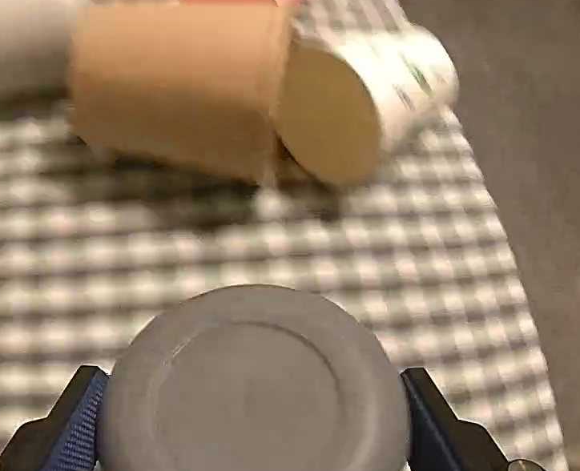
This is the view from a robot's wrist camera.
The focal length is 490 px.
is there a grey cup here yep
